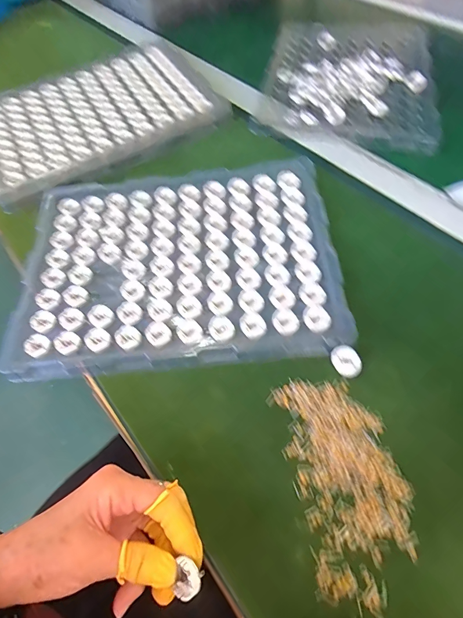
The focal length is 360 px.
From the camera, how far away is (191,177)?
1.481 ft

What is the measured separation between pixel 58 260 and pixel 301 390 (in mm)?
312

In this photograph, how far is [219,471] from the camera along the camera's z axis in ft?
0.980

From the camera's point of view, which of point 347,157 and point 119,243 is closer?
point 119,243

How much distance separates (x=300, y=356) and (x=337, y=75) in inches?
19.11

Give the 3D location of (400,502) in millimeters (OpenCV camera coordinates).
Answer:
(129, 147, 272)

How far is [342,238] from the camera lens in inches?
15.46

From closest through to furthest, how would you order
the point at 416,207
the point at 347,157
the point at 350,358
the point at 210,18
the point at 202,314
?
the point at 350,358 → the point at 202,314 → the point at 416,207 → the point at 347,157 → the point at 210,18

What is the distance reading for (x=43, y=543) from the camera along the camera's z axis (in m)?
0.212

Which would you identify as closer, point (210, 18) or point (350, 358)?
point (350, 358)

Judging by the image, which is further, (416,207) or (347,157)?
(347,157)

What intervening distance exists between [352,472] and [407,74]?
60.0cm

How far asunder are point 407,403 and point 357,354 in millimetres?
58

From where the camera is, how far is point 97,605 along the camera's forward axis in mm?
335

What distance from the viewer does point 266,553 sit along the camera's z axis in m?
0.267

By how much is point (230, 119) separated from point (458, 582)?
55.3 cm

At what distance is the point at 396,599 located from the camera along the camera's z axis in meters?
0.245

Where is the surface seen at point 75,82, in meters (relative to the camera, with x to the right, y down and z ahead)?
(-0.258, -0.374, 0.586)

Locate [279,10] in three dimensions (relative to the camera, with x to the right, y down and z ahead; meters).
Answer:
(0.114, -0.713, 0.849)

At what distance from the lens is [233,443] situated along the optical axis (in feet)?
1.015

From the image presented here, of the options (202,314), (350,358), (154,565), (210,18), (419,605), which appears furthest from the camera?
(210,18)

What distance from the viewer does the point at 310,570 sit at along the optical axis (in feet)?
0.846

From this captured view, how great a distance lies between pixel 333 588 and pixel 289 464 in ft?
0.278
